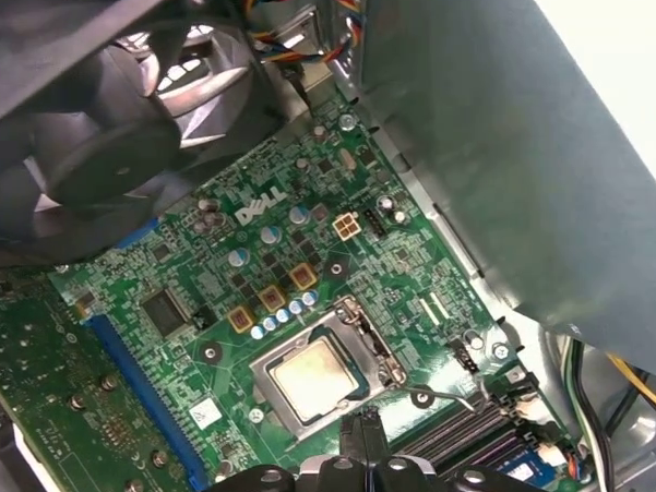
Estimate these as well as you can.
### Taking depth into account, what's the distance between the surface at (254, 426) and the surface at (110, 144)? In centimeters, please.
16.0 cm

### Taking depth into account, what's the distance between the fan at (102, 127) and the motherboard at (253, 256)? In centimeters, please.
11.9 cm

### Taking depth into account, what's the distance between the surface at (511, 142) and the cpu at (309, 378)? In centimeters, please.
14.5 cm

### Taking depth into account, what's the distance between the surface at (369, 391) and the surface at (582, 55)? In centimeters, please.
17.3 cm

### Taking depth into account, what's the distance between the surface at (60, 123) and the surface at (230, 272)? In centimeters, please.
12.3 cm

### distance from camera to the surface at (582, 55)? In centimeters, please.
6.6 cm

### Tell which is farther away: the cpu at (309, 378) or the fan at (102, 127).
The cpu

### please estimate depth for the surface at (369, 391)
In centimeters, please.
20.7 cm

